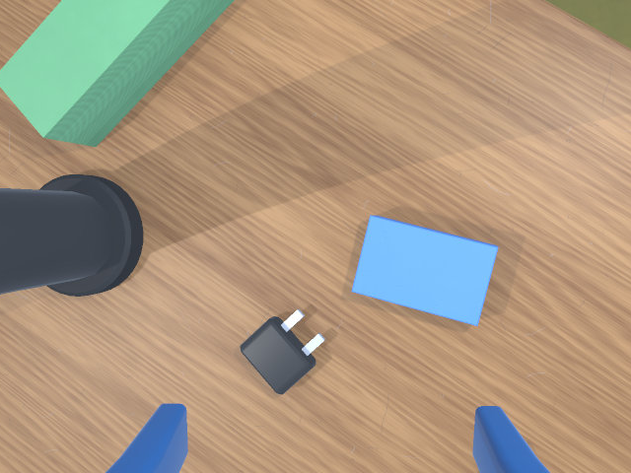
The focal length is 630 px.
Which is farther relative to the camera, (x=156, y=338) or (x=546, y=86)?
(x=156, y=338)

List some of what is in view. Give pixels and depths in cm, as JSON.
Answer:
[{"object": "block", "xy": [425, 269], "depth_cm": 39.9}, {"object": "plug", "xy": [280, 352], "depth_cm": 43.1}]

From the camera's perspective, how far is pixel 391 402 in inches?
17.07

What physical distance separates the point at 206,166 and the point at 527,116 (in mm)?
227

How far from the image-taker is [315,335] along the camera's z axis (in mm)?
445

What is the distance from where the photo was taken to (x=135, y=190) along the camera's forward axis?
475 millimetres

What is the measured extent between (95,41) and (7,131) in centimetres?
13.8

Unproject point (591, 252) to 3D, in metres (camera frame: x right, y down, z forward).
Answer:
(0.179, 0.011, 0.398)

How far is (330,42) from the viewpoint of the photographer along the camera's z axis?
1.427ft

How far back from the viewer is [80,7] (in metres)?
0.414

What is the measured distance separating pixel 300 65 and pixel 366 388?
0.759 ft

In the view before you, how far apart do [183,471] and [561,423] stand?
27.4 centimetres

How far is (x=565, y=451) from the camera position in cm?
40.6

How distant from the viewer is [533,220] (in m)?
0.406

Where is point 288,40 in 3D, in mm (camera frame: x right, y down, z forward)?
(-19, -138, 442)

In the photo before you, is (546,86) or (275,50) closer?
(546,86)

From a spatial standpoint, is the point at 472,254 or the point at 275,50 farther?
the point at 275,50

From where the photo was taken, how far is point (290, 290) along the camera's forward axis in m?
0.449
